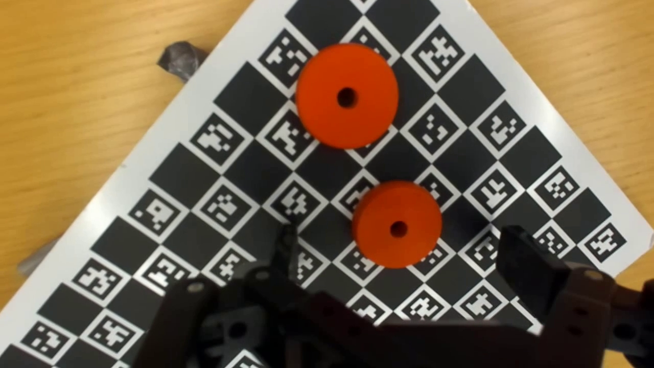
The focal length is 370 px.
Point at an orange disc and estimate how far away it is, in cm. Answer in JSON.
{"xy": [346, 95], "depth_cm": 13.8}
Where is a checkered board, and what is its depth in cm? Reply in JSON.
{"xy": [228, 171], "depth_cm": 14.7}
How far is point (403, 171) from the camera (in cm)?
15.4
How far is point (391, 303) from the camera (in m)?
0.174
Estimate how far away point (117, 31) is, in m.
0.149
